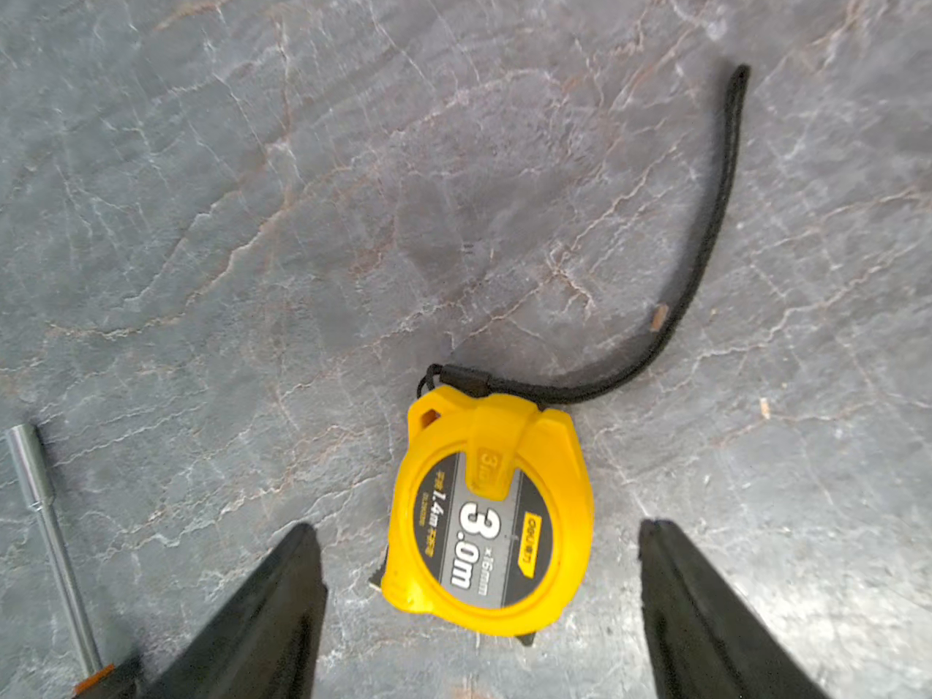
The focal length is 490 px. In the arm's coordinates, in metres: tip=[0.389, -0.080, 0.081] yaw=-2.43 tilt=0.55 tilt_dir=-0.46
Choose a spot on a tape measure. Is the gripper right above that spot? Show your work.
Tape measure: pixel (493, 493)
Going straight down, the gripper lands at: (507, 481)
Error right in the image ≈ -0.004 m
Error up in the image ≈ -0.003 m
Image right, in the arm's axes = (cos(yaw), sin(yaw)) = (cos(-2.43), sin(-2.43)) = (-0.757, -0.653)
Image up, in the arm's axes = (-sin(yaw), cos(yaw)) = (0.653, -0.757)
Move = error right × image right + error up × image up = -0.004 × (-0.757, -0.653) + (-0.003) × (0.653, -0.757) = (0.001, 0.005) m
New position = tip + move = (0.389, -0.080) + (0.001, 0.005) = (0.390, -0.075) m
Distance to move = √(0.001² + 0.005²) = 0.005 m
Lined up (within 0.02 m)? 0.005 < 0.02, so yes
